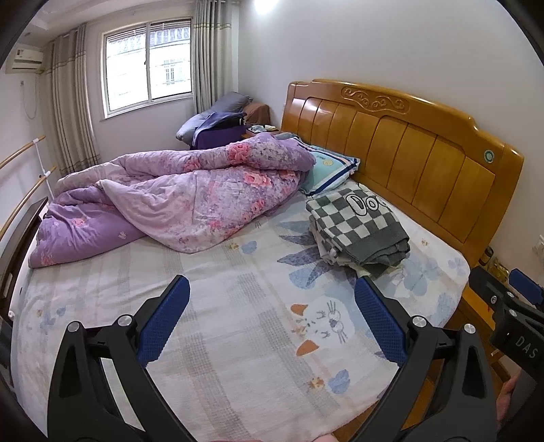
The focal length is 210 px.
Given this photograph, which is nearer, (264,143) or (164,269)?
(164,269)

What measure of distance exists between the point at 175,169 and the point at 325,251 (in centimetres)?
85.9

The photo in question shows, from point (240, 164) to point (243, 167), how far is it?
0.027 meters

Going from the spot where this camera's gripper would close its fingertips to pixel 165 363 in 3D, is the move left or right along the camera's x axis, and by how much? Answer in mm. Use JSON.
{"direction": "left", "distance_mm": 294}

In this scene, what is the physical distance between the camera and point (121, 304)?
0.514 m

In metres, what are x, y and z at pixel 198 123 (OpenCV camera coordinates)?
(-0.867, -1.116, 2.109)

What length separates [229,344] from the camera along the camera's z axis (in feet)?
1.610

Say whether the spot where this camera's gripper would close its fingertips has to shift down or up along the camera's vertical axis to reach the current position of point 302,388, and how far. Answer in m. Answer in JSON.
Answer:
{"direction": "down", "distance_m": 0.390}

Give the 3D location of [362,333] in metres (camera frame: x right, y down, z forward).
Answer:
(0.266, 0.340, 0.514)

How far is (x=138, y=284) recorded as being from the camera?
60.0 cm

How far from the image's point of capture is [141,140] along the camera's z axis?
241.7 cm

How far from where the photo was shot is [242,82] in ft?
8.221

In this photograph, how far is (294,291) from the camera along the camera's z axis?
64.2cm

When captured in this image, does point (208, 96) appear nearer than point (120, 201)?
No

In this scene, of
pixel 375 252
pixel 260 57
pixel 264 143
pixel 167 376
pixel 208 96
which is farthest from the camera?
pixel 208 96

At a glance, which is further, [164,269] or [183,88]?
[183,88]

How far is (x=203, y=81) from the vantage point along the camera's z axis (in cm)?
231.4

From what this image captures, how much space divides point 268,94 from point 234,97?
21.03 inches

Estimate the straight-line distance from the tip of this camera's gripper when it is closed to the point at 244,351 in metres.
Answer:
0.478

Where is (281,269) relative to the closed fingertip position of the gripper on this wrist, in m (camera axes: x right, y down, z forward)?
(0.028, 0.138, 0.585)

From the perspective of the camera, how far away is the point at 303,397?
37.1 cm

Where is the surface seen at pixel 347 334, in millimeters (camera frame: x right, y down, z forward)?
(219, 337, 518)

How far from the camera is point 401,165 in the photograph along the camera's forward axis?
0.908 metres

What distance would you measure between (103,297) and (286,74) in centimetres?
219.4

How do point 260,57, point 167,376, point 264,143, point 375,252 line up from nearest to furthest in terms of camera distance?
point 167,376 → point 375,252 → point 264,143 → point 260,57

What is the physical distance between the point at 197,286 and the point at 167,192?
1.468 feet

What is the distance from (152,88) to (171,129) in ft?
2.421
